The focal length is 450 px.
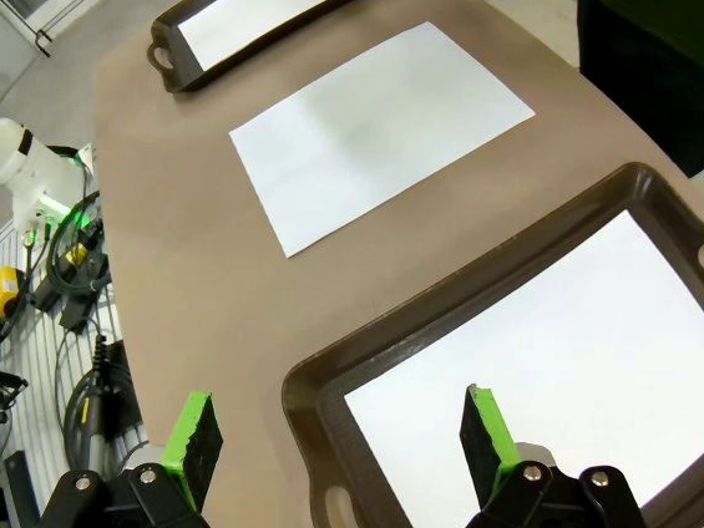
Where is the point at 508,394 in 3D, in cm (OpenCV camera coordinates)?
(12.3, 10.1, 32.7)

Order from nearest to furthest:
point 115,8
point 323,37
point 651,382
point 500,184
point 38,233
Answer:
point 651,382 → point 500,184 → point 323,37 → point 38,233 → point 115,8

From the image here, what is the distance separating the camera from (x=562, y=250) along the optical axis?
356 millimetres

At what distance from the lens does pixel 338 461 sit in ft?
1.12

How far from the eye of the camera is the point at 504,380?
0.33 m

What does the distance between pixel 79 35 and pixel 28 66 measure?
806mm

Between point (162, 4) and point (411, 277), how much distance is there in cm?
334.0

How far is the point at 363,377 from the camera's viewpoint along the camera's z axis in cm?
36.4

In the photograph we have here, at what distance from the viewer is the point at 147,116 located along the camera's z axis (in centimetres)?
61.4

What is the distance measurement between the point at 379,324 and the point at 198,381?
0.19 meters

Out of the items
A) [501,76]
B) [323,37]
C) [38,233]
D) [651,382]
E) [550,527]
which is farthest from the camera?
[38,233]

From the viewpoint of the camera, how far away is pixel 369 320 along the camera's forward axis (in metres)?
0.39

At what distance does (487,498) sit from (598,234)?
0.32 metres

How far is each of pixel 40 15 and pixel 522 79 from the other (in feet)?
15.01

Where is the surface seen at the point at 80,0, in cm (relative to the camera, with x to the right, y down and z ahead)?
(-253.6, -249.1, 314.4)

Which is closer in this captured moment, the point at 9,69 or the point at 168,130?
the point at 168,130

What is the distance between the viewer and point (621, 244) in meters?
0.34

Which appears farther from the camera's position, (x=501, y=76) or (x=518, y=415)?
(x=501, y=76)

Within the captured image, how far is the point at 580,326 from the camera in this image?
32.9 cm

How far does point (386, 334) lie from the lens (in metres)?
0.36

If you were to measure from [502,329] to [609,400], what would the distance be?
0.11m

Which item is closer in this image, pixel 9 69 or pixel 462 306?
pixel 462 306

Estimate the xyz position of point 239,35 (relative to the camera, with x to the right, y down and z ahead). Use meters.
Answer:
(-0.172, -0.356, 0.621)
